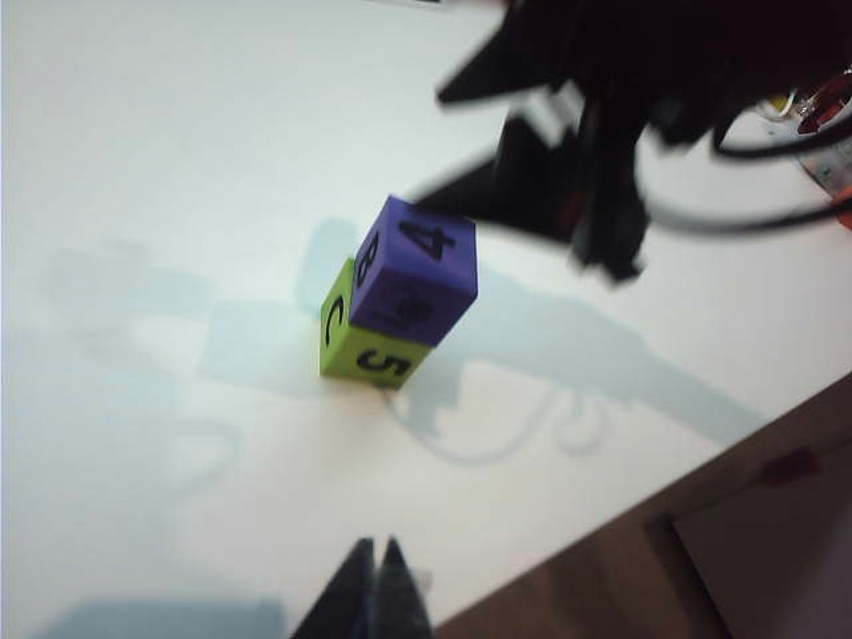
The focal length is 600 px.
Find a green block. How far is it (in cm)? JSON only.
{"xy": [353, 352], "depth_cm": 32.5}
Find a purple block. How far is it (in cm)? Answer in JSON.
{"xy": [416, 260], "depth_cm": 28.6}
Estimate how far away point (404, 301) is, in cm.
29.5
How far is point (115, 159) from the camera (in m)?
0.367
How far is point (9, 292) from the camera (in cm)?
29.3
